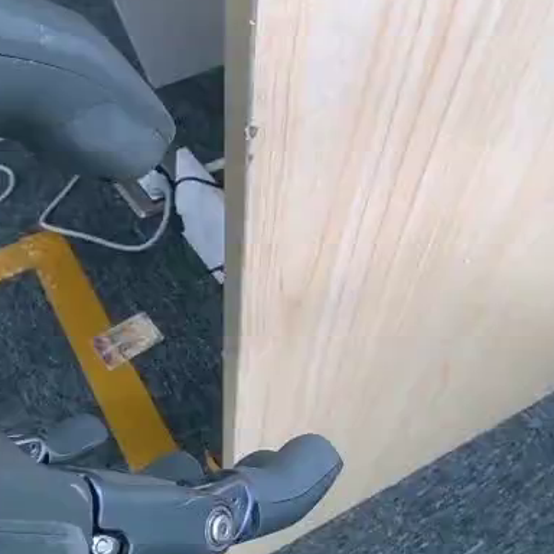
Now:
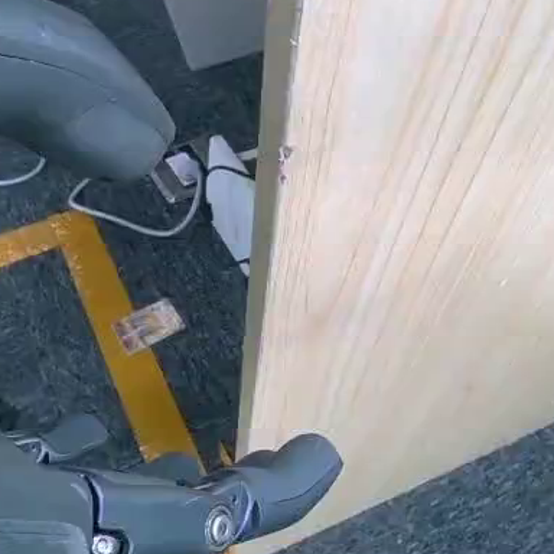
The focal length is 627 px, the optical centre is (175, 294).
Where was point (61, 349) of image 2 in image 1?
[41, 369]
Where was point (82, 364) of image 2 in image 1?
[63, 382]
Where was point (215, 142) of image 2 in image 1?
[181, 154]
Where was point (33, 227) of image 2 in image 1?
[6, 250]
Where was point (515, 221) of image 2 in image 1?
[474, 197]
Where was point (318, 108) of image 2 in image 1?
[279, 85]
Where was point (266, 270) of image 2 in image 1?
[240, 254]
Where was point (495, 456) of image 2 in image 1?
[476, 443]
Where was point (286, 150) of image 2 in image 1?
[251, 130]
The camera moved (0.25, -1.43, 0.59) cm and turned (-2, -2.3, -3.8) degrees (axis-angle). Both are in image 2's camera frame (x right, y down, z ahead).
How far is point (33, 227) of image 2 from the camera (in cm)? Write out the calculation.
In image 1: (6, 250)
Lens distortion: small
Without the rotation = (6, 250) rotated by (2, 2.3, 3.8) degrees = (36, 218)
Disparity in y = 218 - 227 = -9 px, too small to triangulate
Depth ≈ 87.9 cm
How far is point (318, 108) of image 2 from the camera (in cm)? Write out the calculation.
In image 1: (279, 85)
Lens distortion: small
Without the rotation = (279, 85) rotated by (2, 2.3, 3.8) degrees = (321, 67)
Disparity in y = 67 - 108 = -41 px
Pixels from centre = 67 - 294 = -227 px
Depth = (focal length × move down - pixels from centre × move ahead) / disparity = (627 × (-1.43) - (-227) × 0.59) / (-41) = (-896.61 - (-133.93)) / (-41) = -762.68 / (-41) = 18.6 cm
